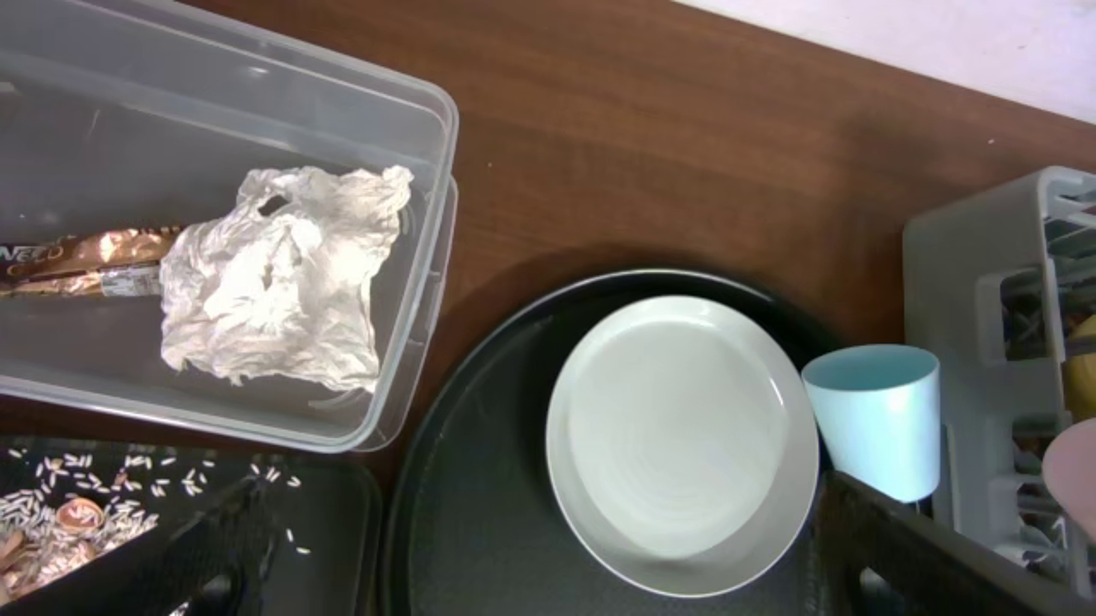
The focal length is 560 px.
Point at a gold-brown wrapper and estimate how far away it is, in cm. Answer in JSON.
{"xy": [105, 264], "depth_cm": 29.6}
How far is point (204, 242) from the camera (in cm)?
28.9
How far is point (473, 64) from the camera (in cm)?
40.8
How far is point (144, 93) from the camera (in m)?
0.34
